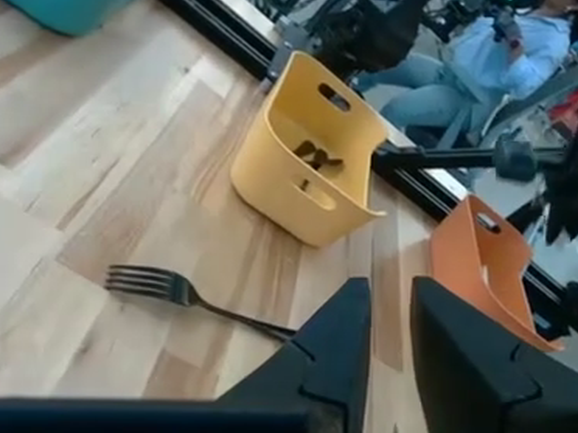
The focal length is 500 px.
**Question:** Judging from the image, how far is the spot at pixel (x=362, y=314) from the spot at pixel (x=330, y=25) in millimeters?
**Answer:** 573

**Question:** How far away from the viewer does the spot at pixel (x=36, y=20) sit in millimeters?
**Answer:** 441

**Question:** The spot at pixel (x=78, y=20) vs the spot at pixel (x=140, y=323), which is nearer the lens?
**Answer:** spot at pixel (x=140, y=323)

